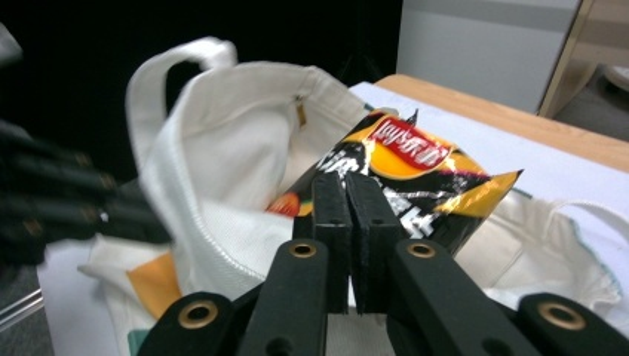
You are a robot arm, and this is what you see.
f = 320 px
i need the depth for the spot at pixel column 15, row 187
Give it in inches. 6.7 in, roughly.
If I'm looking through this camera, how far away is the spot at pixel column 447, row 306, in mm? About 51 mm from the camera.
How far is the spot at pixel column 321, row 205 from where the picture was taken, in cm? Close to 8.8 cm.
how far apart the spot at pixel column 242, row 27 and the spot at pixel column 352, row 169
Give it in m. roughly 1.174 m
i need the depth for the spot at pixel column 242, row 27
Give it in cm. Depth: 120.8 cm.
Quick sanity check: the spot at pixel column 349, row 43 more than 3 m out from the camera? No.
